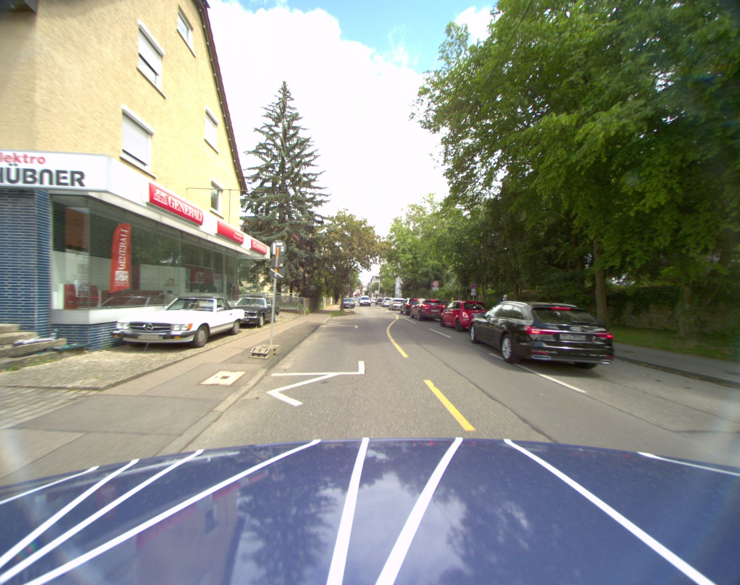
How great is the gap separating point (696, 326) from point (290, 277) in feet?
73.8

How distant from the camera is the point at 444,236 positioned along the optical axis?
24.4 m

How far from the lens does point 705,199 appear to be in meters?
9.82

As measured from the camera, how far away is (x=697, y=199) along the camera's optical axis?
10104 mm

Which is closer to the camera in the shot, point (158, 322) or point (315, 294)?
point (158, 322)

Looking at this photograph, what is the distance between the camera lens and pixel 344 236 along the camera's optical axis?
76.6 feet

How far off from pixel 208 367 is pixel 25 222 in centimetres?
467

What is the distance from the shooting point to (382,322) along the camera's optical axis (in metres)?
17.5

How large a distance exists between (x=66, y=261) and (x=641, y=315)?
21.4 meters

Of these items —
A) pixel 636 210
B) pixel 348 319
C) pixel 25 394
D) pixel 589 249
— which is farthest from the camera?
pixel 348 319

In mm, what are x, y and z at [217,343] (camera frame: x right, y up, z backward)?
(-4855, -1614, -8611)

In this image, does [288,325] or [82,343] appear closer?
[82,343]

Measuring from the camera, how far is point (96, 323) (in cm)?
613

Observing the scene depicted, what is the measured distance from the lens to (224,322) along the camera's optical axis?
8.48 m

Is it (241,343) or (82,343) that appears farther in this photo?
(241,343)

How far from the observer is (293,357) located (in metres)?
7.78

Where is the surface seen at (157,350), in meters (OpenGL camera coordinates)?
(-5.70, -1.56, -7.27)

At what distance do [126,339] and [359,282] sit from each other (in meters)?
51.7

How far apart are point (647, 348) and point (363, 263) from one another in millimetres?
16354

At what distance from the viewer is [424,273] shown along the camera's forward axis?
5024 centimetres

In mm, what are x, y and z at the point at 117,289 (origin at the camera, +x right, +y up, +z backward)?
(-6354, 75, -6835)

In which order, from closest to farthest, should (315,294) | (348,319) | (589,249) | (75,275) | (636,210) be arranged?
(75,275)
(636,210)
(589,249)
(348,319)
(315,294)

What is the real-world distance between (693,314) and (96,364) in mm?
18064
